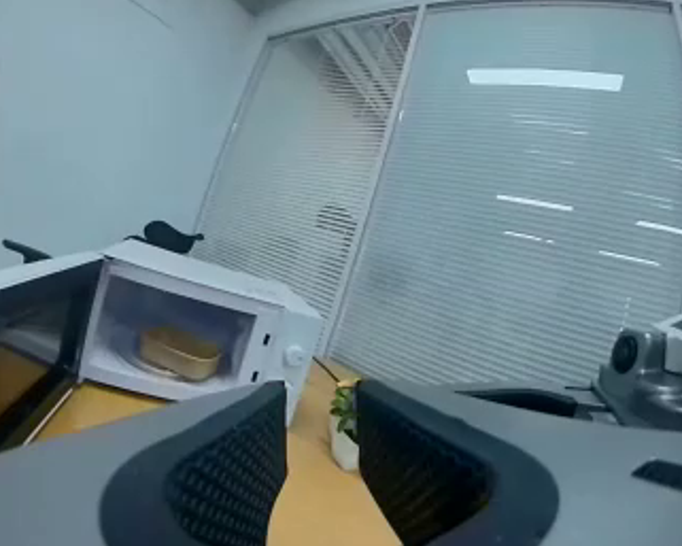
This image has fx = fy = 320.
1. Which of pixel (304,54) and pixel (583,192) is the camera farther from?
pixel (304,54)
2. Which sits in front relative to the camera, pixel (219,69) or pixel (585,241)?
pixel (585,241)
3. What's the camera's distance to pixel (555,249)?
around 88.3 cm
